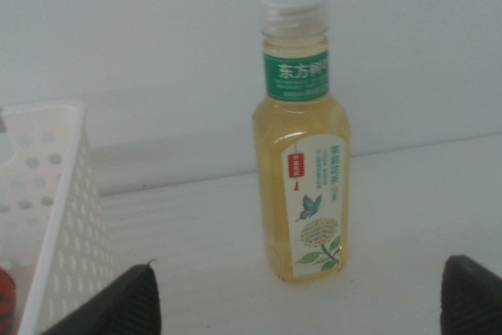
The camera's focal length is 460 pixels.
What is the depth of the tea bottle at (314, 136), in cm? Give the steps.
True size ≈ 6.1 cm
Opposite edges: (255, 142), (349, 133)
Size in the image = √((349 − 255)² + (142 − 133)²) = 94 px
Depth = focal length × true size / size in the image = 460 × 6.1 / 94 = 29.9 cm
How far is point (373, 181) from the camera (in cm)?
48.7
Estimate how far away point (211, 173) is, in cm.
50.2
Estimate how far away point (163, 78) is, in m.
0.430
